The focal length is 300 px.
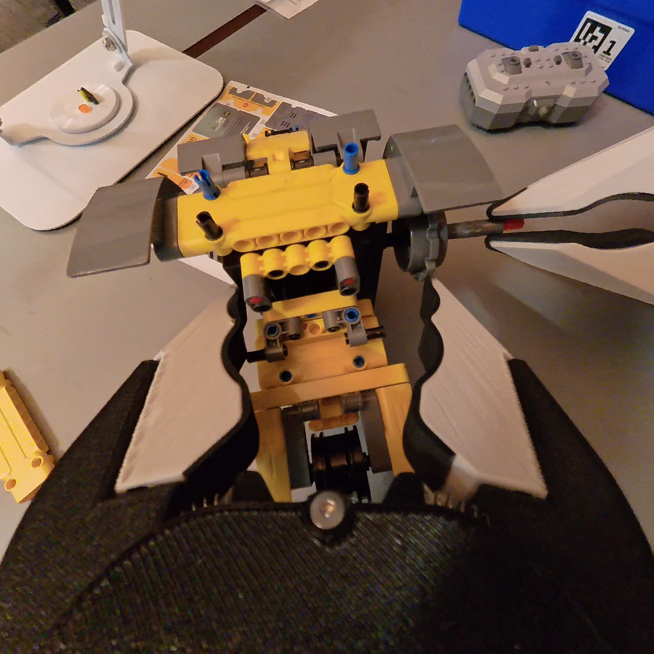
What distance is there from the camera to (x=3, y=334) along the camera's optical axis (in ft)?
0.74

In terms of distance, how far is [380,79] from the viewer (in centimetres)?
28.8

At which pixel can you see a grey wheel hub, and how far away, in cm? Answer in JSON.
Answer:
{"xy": [421, 245], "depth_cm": 11.7}

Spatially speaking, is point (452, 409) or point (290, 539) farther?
point (452, 409)

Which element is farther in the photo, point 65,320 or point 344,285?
point 65,320

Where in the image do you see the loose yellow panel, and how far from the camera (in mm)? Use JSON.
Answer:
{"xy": [5, 433], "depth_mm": 194}

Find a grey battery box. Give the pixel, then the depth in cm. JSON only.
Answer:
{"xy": [531, 88], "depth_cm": 23.0}

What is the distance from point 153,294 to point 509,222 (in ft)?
0.76

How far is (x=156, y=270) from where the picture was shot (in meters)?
0.23

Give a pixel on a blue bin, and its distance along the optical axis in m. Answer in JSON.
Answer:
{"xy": [579, 11], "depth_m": 0.237}

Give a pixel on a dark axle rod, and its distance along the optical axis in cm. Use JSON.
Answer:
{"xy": [469, 229], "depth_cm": 12.5}

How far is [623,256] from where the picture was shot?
0.338 feet

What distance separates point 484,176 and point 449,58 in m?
0.31

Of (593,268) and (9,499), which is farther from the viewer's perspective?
(9,499)

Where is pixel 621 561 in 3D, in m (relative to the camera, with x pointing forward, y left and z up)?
(0.050, -0.048, -0.038)

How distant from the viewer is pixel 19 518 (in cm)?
18.6

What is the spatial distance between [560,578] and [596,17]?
15.39 inches

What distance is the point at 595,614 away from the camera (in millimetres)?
44

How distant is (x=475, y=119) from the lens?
252 millimetres

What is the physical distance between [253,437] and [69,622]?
0.125 feet

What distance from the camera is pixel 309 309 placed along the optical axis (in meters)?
0.12

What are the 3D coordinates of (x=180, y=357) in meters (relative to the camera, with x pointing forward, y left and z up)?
(0.091, 0.043, -0.009)
